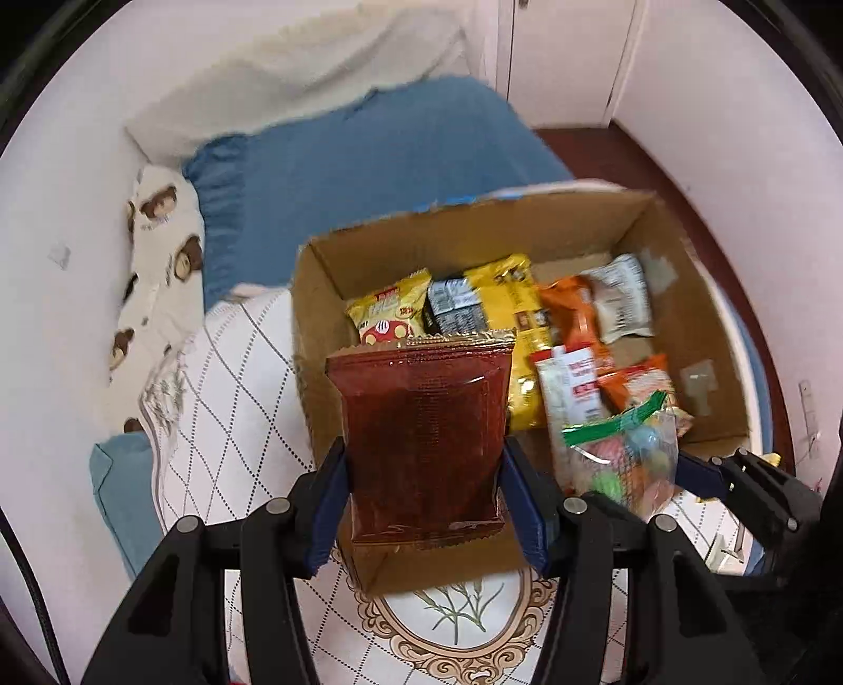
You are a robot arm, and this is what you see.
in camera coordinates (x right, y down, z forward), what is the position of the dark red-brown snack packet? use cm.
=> (-0.1, 1.5, 10.2)
